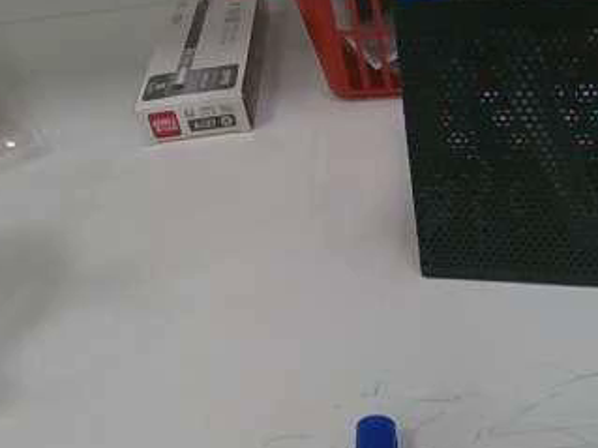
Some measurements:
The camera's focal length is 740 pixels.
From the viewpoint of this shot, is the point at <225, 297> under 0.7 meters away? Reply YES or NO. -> YES
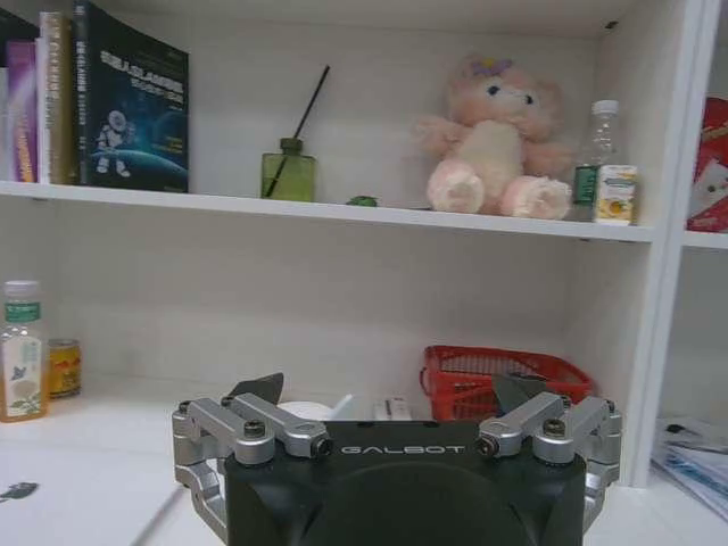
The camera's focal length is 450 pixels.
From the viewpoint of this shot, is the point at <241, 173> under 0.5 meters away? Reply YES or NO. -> NO
